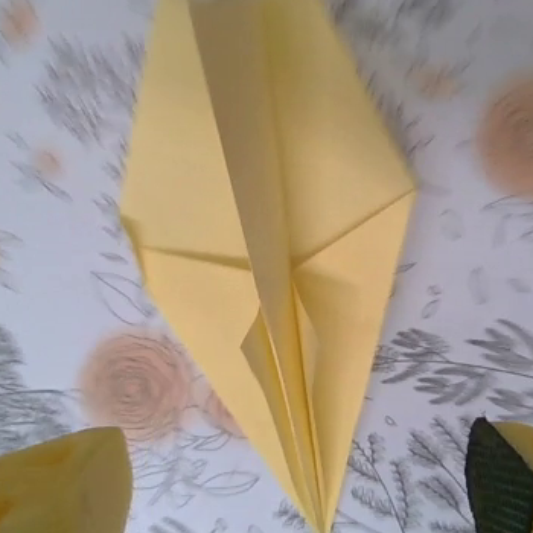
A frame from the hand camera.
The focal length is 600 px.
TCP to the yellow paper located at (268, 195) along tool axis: 0.11 metres.
